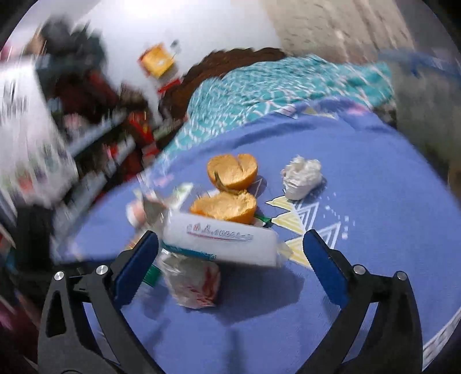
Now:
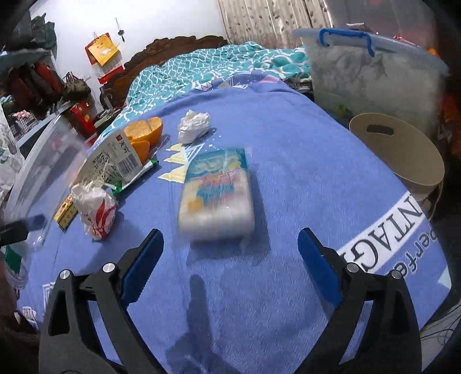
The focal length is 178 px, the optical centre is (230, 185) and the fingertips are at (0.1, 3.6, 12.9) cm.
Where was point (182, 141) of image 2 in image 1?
[291, 196]
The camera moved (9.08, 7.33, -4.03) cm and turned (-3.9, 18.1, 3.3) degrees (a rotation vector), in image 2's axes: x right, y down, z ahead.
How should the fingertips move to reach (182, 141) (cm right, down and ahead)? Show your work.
In image 1: (291, 196)
Lens distortion: too large to triangulate
Depth by eye ≈ 29.6 cm
Right of the camera ≈ -8.4 cm
Down from the camera ≈ -7.7 cm
Offset = (right, down, depth) − fingertips = (-8.4, -7.7, 29.6) − (0.1, 3.6, 12.9) = (-8.5, -11.3, 16.7) cm
Is that point where the fingertips would close? no
